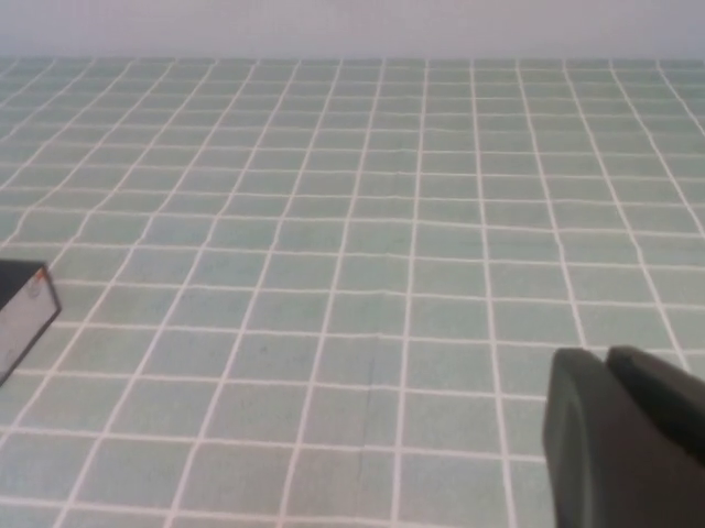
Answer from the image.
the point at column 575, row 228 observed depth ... 51.5 centimeters.
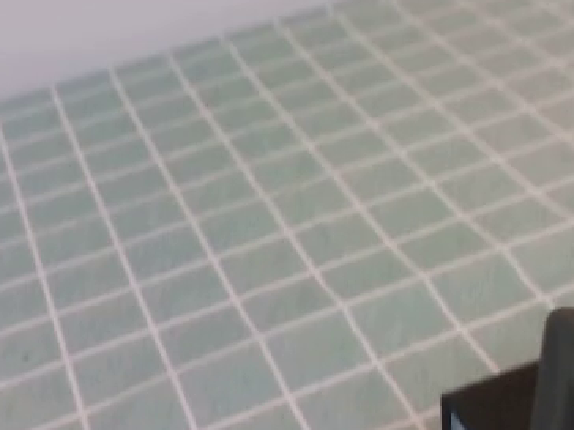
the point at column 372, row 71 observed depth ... 72.2 centimeters.
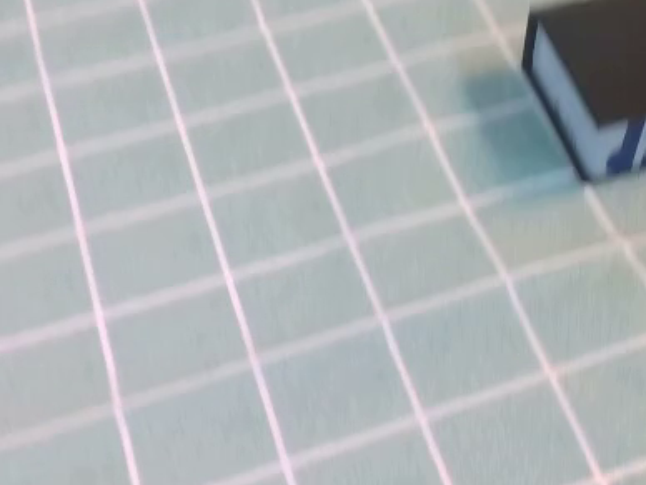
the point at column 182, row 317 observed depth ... 37.7 centimeters.
